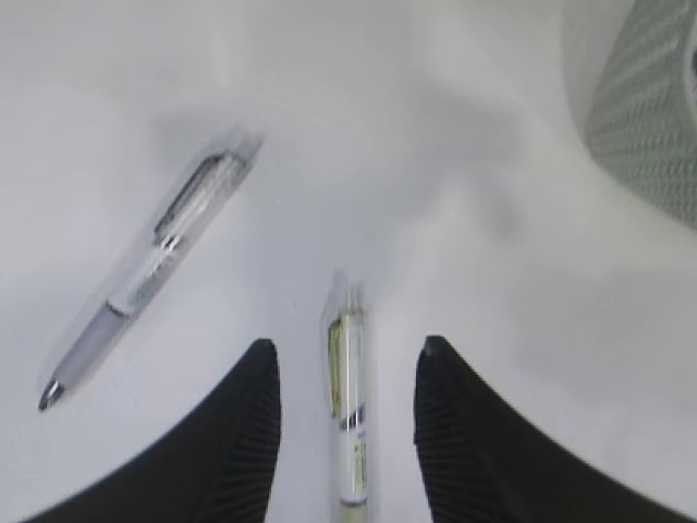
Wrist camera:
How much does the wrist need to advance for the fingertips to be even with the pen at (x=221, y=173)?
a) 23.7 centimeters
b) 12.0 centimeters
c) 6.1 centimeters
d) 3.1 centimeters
b
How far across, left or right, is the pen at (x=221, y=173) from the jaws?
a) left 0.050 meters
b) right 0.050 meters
a
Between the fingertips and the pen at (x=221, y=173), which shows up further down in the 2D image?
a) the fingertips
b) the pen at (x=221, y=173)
a
